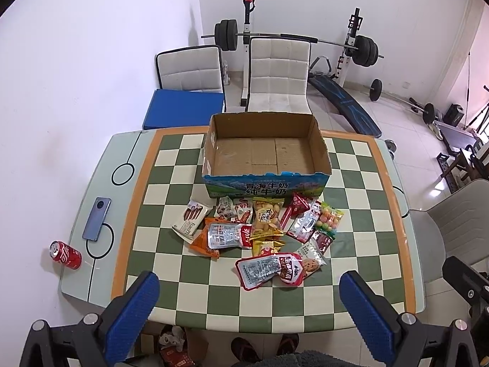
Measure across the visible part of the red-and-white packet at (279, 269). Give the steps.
Physical span ≈ 15.8 cm
Edges: (239, 274), (302, 267)
Span in the image = √((302 - 239)² + (274 - 267)²) = 63 px
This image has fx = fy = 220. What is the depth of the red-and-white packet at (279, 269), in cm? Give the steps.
Depth = focal length · physical span / span in the image = 220 · 15.8 / 63 = 55.2 cm
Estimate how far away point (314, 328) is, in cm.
47.1
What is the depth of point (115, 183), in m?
0.675
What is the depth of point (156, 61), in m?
1.034
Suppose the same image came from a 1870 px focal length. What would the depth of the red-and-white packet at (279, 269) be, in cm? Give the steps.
Depth = focal length · physical span / span in the image = 1870 · 15.8 / 63 = 469.0 cm
